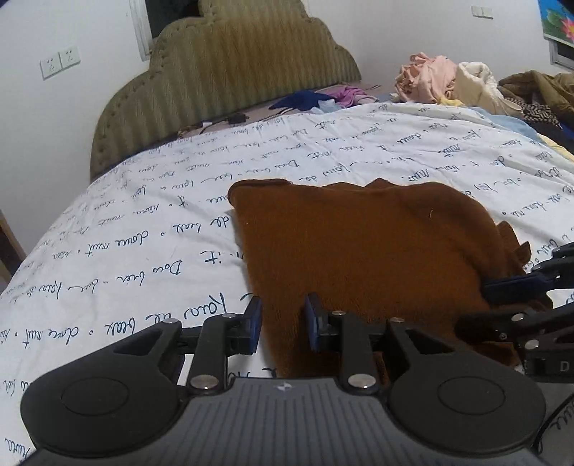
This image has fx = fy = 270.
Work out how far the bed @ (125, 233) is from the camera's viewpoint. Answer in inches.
about 12.2 inches

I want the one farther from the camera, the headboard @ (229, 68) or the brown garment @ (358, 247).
the headboard

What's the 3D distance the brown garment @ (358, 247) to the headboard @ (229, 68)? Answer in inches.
about 52.6 inches

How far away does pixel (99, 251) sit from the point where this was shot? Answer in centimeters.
about 28.2 centimeters

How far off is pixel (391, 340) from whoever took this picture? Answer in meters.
about 0.083 meters

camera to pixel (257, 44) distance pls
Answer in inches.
about 47.1 inches

